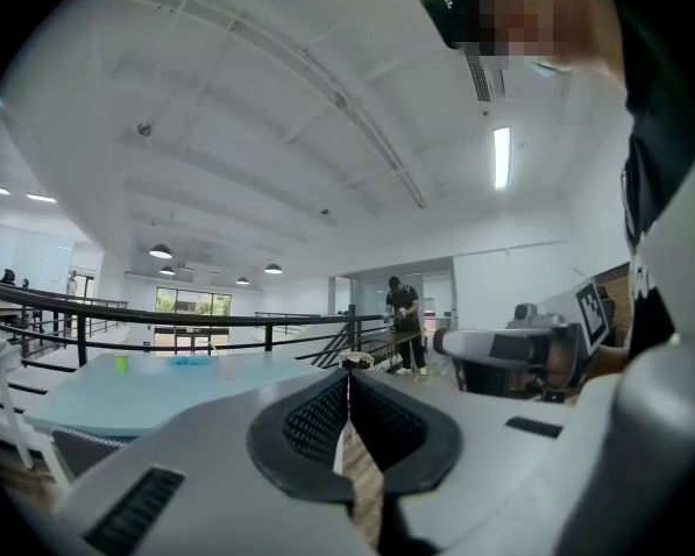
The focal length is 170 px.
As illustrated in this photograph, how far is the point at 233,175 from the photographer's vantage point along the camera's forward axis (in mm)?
3111

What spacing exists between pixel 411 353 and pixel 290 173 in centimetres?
437.2

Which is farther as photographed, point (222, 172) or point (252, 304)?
point (252, 304)

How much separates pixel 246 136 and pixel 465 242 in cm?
446.0

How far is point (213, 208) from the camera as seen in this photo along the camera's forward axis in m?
4.021

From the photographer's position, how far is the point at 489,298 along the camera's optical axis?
2.927 m

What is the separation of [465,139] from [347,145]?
1.929 m

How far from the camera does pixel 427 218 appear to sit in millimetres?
3840

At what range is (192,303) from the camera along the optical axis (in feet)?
17.601

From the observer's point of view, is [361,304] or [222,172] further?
[361,304]

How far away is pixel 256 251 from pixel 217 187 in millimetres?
3355

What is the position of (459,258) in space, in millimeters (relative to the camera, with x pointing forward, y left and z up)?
(3360, -2344, 415)

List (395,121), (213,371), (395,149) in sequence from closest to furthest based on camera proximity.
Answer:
1. (213,371)
2. (395,121)
3. (395,149)

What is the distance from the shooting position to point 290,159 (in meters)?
2.702

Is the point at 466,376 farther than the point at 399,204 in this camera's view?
No

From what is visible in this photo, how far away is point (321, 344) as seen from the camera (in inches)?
154.24

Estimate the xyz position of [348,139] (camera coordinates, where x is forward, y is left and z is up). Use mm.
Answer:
(2484, -19, 2282)

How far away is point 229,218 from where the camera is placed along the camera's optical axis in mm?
4372

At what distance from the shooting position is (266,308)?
22.592 feet

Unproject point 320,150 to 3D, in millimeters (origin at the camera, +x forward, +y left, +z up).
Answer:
(2747, 471, 2265)

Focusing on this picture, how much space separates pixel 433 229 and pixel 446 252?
623mm

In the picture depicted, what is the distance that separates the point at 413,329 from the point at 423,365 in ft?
2.575

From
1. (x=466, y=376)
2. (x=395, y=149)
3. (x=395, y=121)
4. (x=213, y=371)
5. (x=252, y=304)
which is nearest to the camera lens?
(x=466, y=376)
